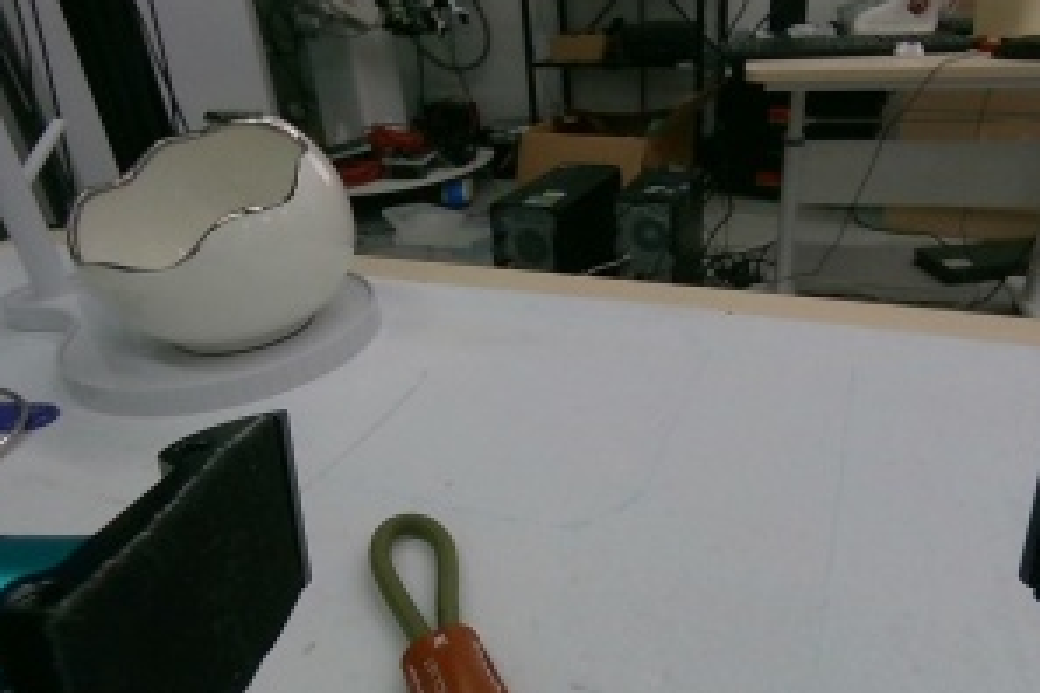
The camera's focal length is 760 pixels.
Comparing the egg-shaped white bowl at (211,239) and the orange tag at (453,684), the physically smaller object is the orange tag.
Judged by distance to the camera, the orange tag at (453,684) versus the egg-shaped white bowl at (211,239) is closer.
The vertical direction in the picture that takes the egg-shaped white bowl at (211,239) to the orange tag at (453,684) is down.
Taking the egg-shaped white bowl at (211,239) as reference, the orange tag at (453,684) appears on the right side in the photo.
